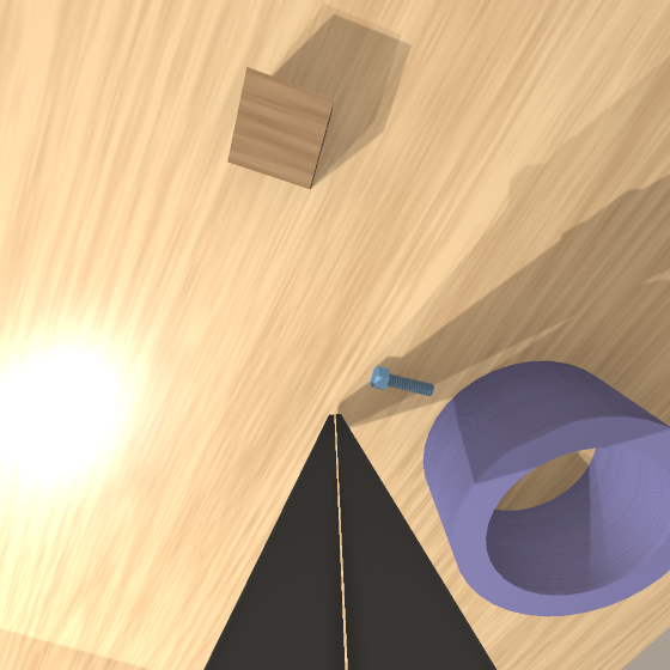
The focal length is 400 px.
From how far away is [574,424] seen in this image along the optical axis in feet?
0.461

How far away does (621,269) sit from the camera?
171mm

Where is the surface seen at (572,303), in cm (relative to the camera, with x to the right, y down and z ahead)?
(10.5, -1.4, 17.6)

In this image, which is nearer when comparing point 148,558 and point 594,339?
point 594,339

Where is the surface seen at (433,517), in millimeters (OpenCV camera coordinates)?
(54, 99, 216)

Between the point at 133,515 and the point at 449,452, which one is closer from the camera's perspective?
the point at 449,452

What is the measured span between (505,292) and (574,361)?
51 millimetres

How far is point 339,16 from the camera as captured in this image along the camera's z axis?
0.136 metres

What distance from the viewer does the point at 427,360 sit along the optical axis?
18.3cm

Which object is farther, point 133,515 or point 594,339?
point 133,515

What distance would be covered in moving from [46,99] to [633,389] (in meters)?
0.275

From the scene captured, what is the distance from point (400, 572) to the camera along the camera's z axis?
9.5cm

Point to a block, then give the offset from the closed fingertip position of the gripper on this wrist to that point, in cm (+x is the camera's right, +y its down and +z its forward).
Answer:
(280, 128), offset (-1.7, -10.7, -6.5)

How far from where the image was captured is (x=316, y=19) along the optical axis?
0.136m

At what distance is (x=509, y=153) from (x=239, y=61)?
10.5 centimetres

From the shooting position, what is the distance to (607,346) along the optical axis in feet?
0.603

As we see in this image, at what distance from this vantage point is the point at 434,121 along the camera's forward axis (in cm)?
14.8

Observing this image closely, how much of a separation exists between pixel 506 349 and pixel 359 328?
69 millimetres

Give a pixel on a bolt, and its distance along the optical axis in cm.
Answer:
(396, 382), 17.8 cm
